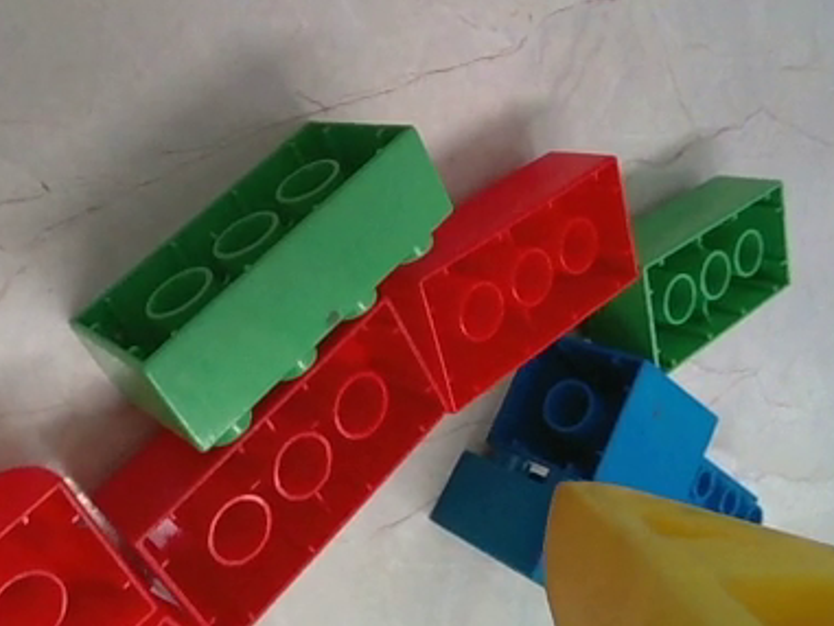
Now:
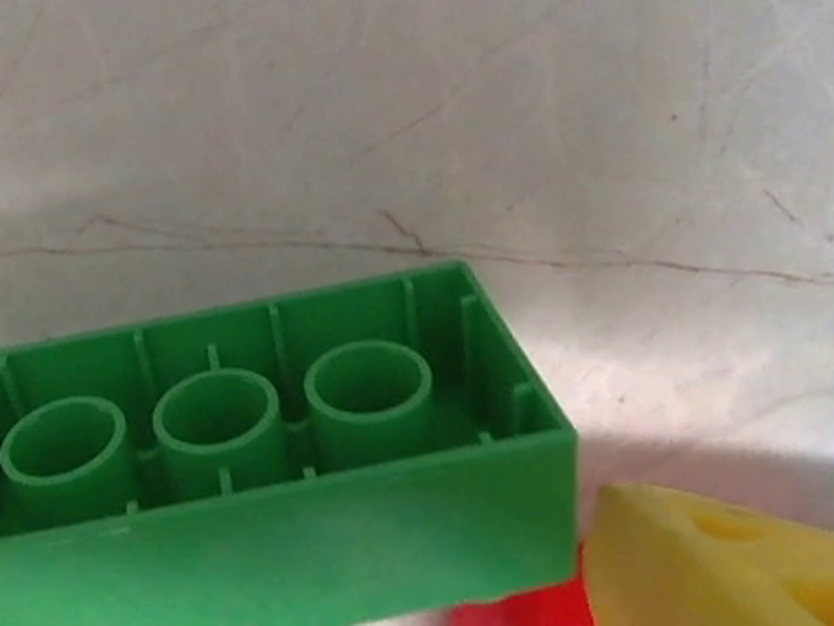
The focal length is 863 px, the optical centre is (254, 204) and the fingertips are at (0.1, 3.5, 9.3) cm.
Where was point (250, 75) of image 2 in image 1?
[209, 39]
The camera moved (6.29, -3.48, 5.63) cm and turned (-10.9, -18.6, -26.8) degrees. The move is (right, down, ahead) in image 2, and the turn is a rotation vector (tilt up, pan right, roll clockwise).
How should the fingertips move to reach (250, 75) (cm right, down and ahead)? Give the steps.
Same point in image 1: (209, 39)
Lens distortion: small
Without the rotation = (209, 39) rotated by (10.9, 18.6, 26.8) degrees = (623, -82)
Disparity in x = 623 − 250 = 373 px
Pixels from centre = 623 − 254 = 369 px
Depth = (focal length × move right − pixels from centre × move ahead) ÷ disparity = (863 × 6.29 − 369 × 5.63) ÷ 373 = (5428.27 − 2077.47) ÷ 373 = 3350.8 ÷ 373 = 9.0 cm
Right of the camera = (x − centre x) × depth ÷ focal length = (250 − 254) × 9.0 ÷ 863 = 0.0 cm
Down from the camera = (y − centre y) × depth ÷ focal length = (75 − 204) × 9.0 ÷ 863 = -1.3 cm
From the fingertips = (right, down, depth) − fingertips = (0.0, -1.3, 9.0) − (0.1, 3.5, 9.3) = (-0.1, -4.8, -0.3) cm
Between the fingers? no
